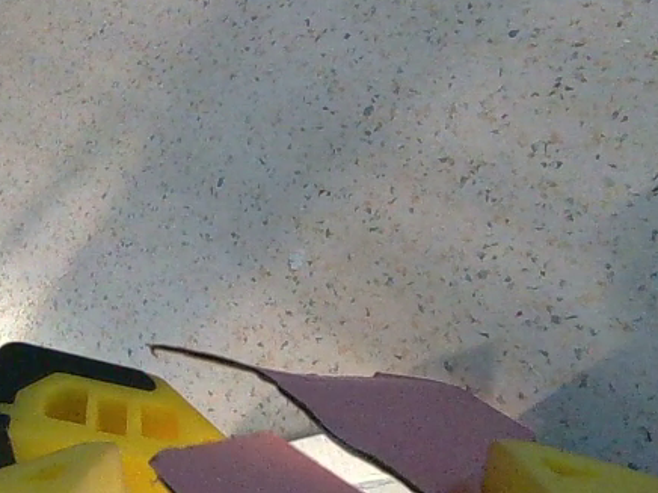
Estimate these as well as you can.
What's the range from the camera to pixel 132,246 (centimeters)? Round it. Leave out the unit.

32

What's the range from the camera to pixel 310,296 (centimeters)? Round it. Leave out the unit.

25

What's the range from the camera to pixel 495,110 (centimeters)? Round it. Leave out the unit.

22

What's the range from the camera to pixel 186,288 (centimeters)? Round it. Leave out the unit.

29

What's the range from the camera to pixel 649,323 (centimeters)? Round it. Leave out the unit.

18

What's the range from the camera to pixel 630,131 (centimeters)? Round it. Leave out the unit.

20

